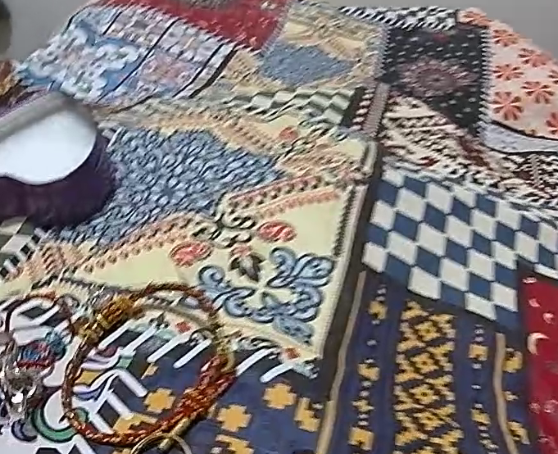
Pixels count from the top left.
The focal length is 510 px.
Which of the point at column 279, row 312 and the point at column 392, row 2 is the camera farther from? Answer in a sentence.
It's the point at column 392, row 2.
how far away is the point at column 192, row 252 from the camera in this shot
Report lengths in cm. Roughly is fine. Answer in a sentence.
The point at column 192, row 252 sits about 20 cm away.
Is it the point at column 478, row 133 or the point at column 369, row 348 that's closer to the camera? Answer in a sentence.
It's the point at column 369, row 348.
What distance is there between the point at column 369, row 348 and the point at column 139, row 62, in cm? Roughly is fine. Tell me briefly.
Close to 47 cm.
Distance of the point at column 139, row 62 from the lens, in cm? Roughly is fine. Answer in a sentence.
The depth is 55 cm.
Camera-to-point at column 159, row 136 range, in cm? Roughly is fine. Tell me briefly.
Depth: 32 cm.
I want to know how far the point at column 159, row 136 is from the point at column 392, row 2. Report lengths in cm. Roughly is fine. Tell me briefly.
Just about 120 cm.
